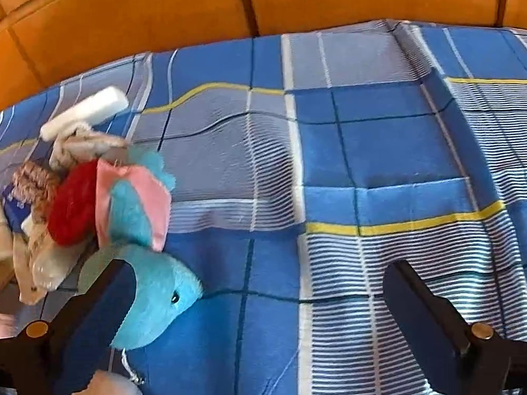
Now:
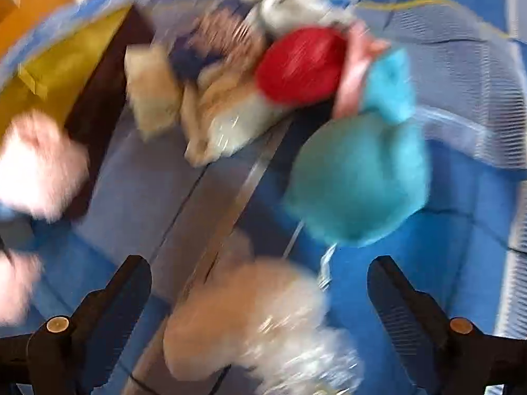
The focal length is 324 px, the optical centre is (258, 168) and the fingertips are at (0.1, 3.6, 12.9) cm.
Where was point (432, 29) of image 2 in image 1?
[202, 117]
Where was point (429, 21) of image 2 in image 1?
[199, 110]
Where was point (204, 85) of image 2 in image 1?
[28, 231]
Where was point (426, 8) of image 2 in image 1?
[196, 98]
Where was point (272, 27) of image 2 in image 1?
[63, 168]
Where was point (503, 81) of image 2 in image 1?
[267, 145]
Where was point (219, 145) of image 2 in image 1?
[44, 283]
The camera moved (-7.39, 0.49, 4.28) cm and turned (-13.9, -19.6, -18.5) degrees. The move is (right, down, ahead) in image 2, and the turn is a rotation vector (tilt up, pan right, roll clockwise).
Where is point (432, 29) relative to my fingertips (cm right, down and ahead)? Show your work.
Same point in image 1: (202, 117)
Lens distortion: too large to triangulate
Depth by eye ≈ 22.7 cm
Right of the camera ≈ 14.9 cm
Down from the camera ≈ -11.9 cm
From the fingertips = (right, down, depth) - fingertips = (14.9, -11.9, 22.7) - (0.1, 3.6, 12.9) = (14.8, -15.5, 9.8) cm
Would closing now pinch that exact spot? no
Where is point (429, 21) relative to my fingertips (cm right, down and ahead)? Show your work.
Same point in image 1: (199, 110)
Lens distortion: too large to triangulate
Depth by eye ≈ 23.1 cm
Right of the camera ≈ 14.9 cm
Down from the camera ≈ -12.9 cm
From the fingertips = (right, down, depth) - fingertips = (14.9, -12.9, 23.1) - (0.1, 3.6, 12.9) = (14.8, -16.5, 10.2) cm
Would closing now pinch that exact spot? no
